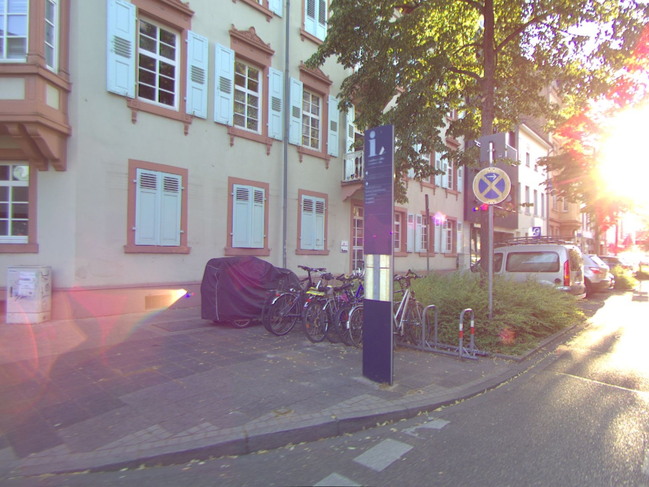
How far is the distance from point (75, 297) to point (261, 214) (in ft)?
16.3

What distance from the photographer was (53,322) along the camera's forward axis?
292 inches

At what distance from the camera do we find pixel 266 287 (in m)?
6.96

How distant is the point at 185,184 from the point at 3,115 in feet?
11.5

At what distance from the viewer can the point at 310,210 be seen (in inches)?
499

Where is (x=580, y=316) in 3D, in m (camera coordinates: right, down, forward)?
(5.99, 1.64, 9.22)

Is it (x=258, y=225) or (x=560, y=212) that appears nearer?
(x=258, y=225)

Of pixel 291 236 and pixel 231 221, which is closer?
pixel 231 221

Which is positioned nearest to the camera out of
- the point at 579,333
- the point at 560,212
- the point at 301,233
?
the point at 579,333

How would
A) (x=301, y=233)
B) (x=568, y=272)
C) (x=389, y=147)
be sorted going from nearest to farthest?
(x=389, y=147) → (x=568, y=272) → (x=301, y=233)

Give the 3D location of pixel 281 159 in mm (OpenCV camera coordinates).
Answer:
(-1270, -2372, 11822)

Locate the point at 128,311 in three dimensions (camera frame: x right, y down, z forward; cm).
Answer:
(-415, 139, 852)

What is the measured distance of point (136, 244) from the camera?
8.77m

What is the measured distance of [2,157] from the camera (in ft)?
26.7

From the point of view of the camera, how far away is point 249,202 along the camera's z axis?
427 inches

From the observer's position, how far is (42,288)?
25.0ft

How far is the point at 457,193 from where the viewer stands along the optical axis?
68.6 ft

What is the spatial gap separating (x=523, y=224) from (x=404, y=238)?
53.9 feet

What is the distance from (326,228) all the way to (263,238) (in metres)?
2.65

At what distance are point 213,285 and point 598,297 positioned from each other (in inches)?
505

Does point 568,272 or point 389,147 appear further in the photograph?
point 568,272

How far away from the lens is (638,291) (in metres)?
15.9

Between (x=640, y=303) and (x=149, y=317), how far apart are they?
13.6m
